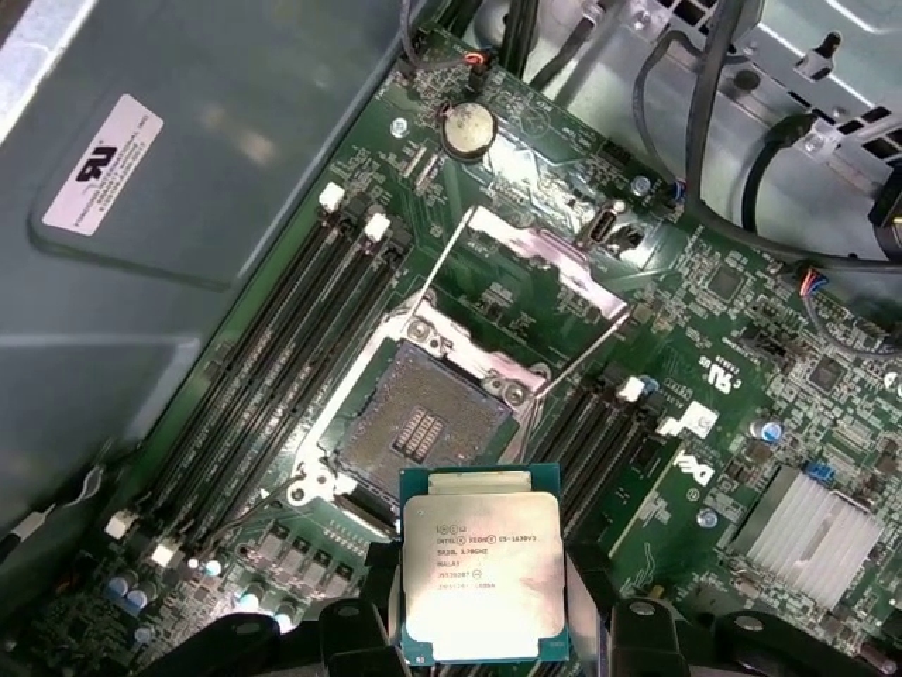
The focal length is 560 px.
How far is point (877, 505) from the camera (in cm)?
23.5
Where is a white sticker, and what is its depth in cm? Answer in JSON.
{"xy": [89, 193], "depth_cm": 11.4}
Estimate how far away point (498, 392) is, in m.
0.222
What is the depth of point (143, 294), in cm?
16.0
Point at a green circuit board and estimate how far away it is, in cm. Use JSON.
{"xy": [712, 303], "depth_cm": 23.0}
